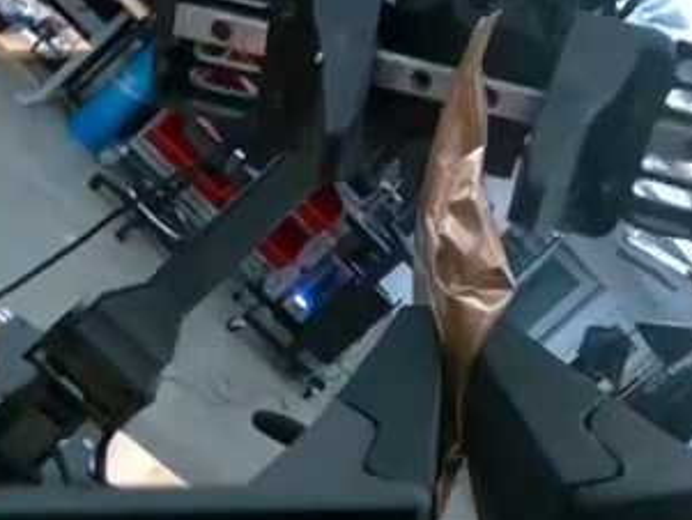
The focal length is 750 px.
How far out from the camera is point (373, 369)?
83mm

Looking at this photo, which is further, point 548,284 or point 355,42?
point 548,284

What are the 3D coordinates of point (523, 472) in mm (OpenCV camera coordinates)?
(17, 21, 73)

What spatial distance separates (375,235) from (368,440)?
12.816 feet

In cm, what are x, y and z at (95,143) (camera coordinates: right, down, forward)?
(-128.3, -60.1, 386.1)

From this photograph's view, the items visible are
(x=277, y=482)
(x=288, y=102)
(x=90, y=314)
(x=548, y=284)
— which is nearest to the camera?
(x=277, y=482)

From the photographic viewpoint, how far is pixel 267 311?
13.142 ft

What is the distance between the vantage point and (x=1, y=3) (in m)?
1.722

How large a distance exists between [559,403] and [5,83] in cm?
427.5

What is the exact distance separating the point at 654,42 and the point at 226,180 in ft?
11.678

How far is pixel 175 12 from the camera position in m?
0.219

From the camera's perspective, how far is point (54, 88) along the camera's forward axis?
4024 millimetres

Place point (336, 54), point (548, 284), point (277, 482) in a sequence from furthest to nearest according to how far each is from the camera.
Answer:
point (548, 284), point (336, 54), point (277, 482)

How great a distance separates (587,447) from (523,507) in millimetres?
12

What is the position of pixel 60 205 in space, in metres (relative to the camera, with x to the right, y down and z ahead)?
(-1.259, -0.243, 3.351)

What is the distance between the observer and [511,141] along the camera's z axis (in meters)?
0.219

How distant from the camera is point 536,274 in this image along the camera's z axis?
481.8 centimetres

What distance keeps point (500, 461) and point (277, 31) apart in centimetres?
15.1

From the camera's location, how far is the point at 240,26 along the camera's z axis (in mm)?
218

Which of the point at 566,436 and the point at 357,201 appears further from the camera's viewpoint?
the point at 357,201

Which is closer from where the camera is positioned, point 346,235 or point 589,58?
point 589,58

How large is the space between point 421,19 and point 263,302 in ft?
12.523

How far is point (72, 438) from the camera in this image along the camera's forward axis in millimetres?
622
